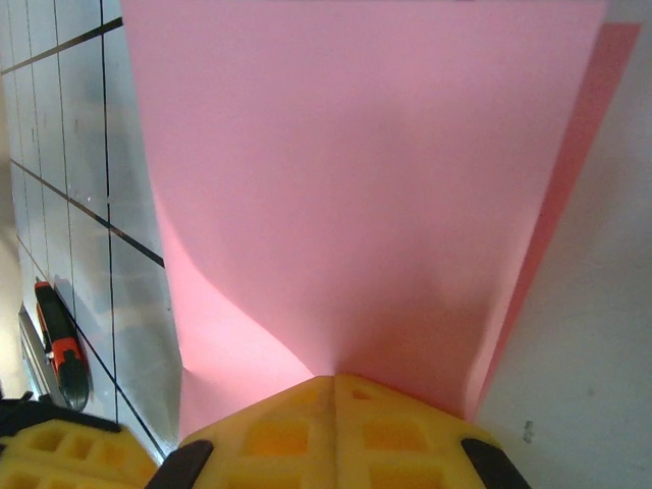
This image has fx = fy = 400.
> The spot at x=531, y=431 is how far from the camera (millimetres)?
The camera is 66 mm from the spot at x=531, y=431.
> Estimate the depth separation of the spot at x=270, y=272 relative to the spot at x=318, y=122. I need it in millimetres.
Just about 20 mm.
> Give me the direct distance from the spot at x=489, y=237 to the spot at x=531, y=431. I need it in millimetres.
Best guess: 33 mm.
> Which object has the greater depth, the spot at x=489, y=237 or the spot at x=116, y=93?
The more distant is the spot at x=116, y=93.
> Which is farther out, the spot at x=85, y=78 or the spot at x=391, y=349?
The spot at x=85, y=78 sits farther back.
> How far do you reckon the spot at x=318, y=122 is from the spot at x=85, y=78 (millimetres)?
The distance is about 209 mm.
